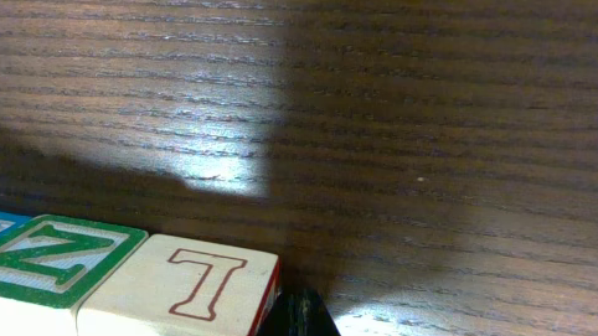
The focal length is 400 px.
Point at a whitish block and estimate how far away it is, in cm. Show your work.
Position in the image: (171, 316)
Edge pixels: (78, 317), (258, 324)
Size in pixels = sqrt((258 - 78)^2 + (324 - 317)^2) = 180 px
True size ≈ 3.2 cm
Depth = focal length * true size / size in pixels = 400 * 3.2 / 180 = 7.1 cm
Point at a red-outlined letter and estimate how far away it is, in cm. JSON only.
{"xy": [196, 306], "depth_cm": 7.4}
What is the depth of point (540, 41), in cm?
6.8
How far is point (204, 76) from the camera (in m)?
0.082
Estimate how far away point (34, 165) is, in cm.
9.4
